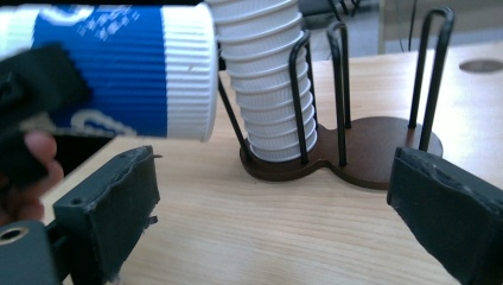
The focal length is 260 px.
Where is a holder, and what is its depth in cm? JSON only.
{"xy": [367, 138], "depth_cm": 27.3}
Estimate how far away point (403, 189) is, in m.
0.09
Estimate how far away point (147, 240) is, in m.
0.25
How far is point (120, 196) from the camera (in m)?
0.07
